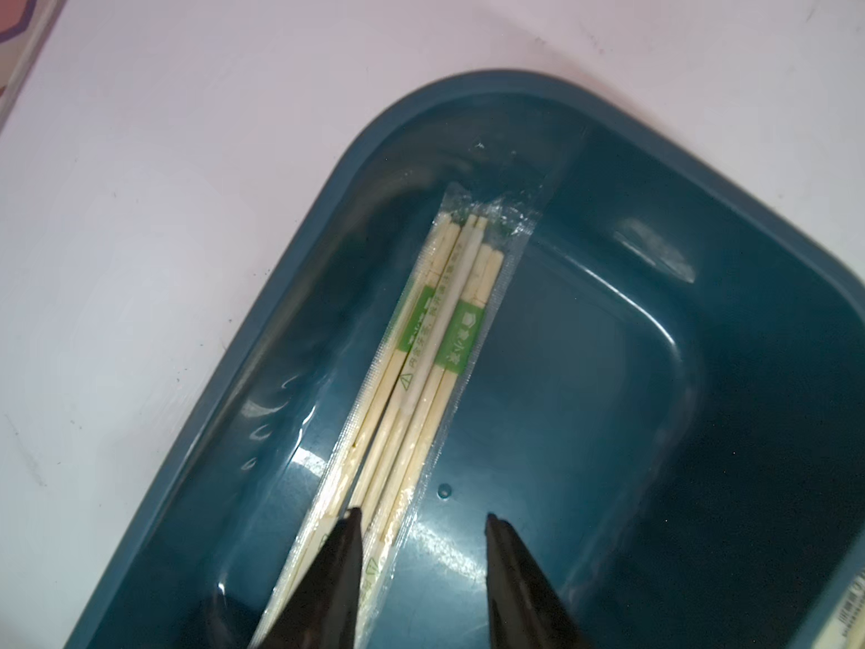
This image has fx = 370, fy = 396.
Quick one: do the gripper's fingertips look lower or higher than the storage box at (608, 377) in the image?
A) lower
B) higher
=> A)
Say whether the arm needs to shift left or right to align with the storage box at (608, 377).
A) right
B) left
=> A)
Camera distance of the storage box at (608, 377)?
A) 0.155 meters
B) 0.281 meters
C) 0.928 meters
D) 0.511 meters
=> A)
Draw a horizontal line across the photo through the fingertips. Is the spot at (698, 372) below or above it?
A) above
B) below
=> A)
